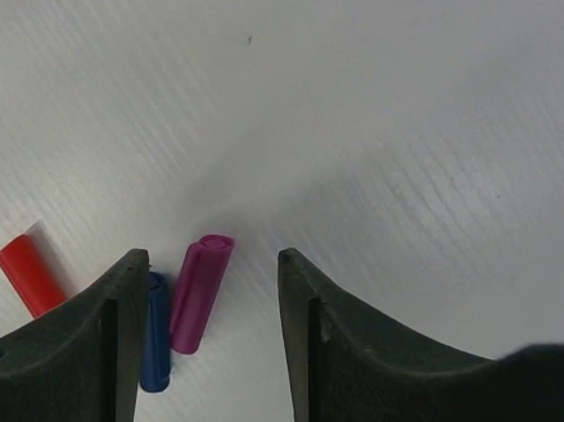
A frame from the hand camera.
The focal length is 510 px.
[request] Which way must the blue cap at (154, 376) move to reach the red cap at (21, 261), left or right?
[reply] left
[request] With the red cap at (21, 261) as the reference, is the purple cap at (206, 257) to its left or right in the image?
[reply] right
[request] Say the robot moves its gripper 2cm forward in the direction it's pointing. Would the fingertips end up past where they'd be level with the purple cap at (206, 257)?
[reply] yes
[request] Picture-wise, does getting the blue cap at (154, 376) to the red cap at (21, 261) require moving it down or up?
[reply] up
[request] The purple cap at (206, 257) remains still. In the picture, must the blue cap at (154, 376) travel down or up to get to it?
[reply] up
